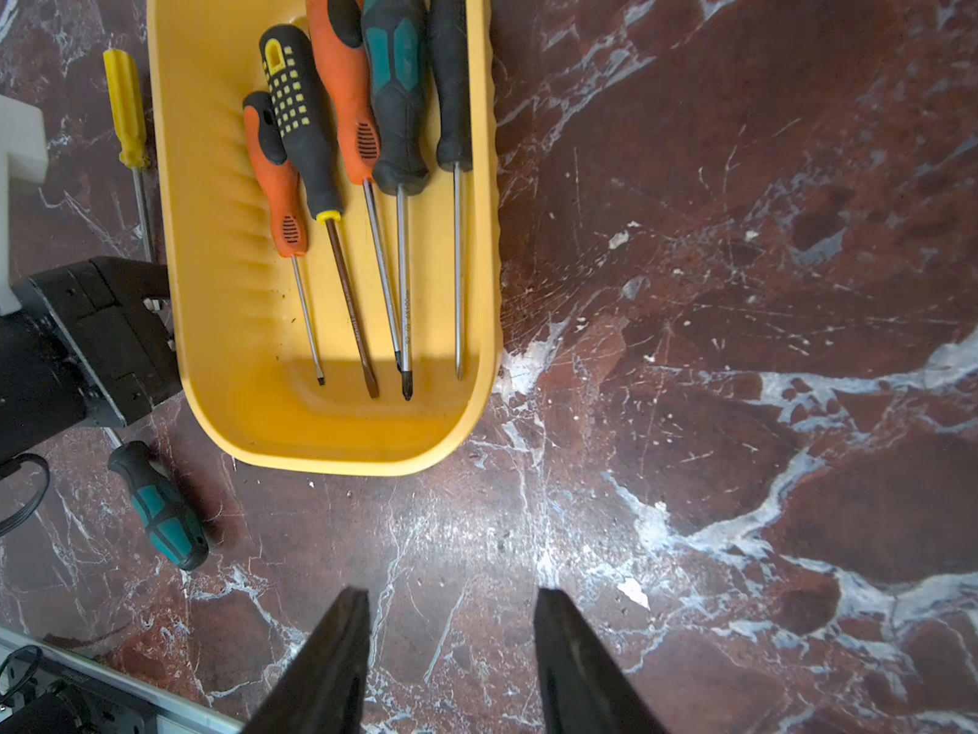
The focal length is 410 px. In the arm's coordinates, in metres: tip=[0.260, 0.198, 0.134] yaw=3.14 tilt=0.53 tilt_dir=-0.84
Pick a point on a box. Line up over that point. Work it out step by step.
Box: pixel (321, 444)
Going straight down, the gripper lands at: (541, 453)
Gap right in the image ≈ -0.097 m
Gap up in the image ≈ 0.008 m
Image right, in the arm's axes = (cos(yaw), sin(yaw)) = (cos(3.14), sin(3.14)) = (-1.000, 0.002)
Image up, in the arm's axes = (-sin(yaw), cos(yaw)) = (-0.002, -1.000)
Move = gap right × image right + gap up × image up = -0.097 × (-1.000, 0.002) + 0.008 × (-0.002, -1.000) = (0.097, -0.008) m
Goal = tip + move = (0.260, 0.198) + (0.097, -0.008) = (0.357, 0.190) m
Distance to move = √(0.097² + (-0.008)²) = 0.097 m
Lined up before the move (within 0.02 m)? 0.097 ≥ 0.02, so no
